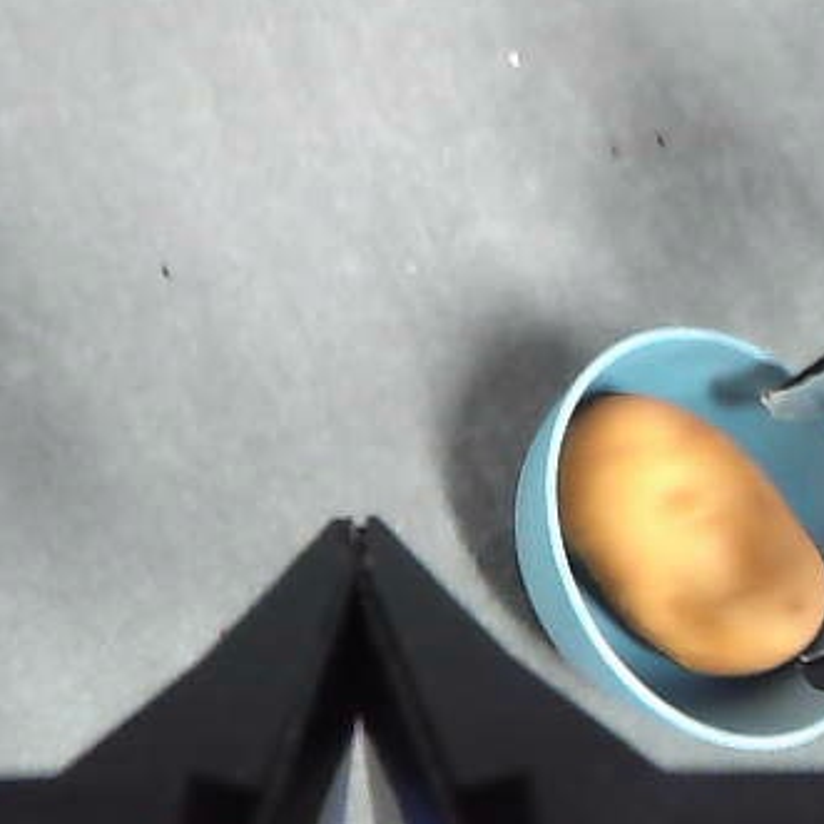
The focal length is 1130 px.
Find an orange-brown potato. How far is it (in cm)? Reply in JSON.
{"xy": [688, 536], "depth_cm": 33.1}
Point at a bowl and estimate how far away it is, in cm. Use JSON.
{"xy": [710, 374], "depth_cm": 36.5}
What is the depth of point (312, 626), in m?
0.101
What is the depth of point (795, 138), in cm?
48.6
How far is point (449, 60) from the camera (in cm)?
43.0
